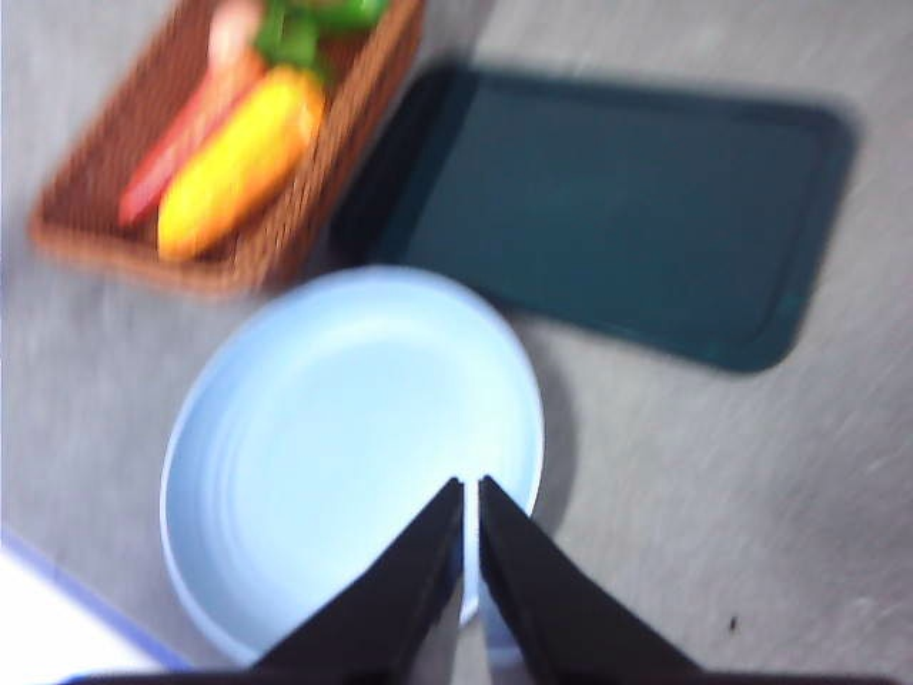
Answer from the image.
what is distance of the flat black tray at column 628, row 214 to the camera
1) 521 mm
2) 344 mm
2)
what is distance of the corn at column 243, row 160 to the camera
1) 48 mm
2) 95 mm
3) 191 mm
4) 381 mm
4)
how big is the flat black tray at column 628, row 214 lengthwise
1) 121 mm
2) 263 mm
2)
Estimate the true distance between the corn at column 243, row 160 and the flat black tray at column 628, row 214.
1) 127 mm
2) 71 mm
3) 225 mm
3)
